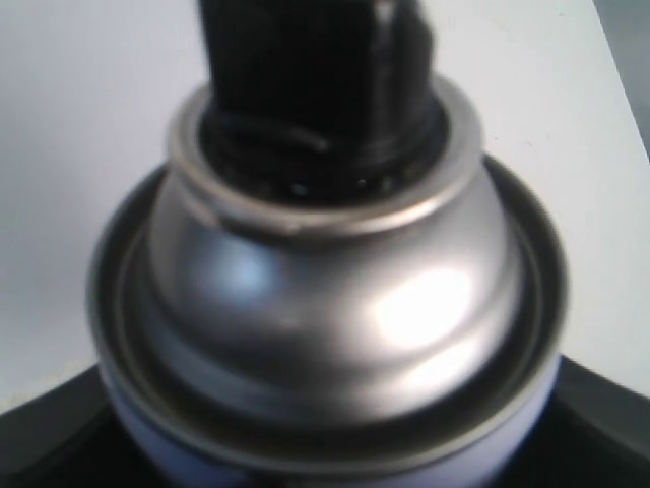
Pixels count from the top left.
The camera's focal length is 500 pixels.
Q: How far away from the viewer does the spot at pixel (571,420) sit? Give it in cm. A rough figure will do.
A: ~7 centimeters
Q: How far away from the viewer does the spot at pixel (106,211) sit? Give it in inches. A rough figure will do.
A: ~9 inches
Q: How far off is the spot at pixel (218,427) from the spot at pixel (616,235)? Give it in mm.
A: ~471 millimeters
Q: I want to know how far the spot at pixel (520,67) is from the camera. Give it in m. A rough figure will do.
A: ~0.41 meters
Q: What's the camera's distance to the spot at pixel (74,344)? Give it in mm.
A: ~213 millimeters
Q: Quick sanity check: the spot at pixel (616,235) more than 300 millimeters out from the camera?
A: yep
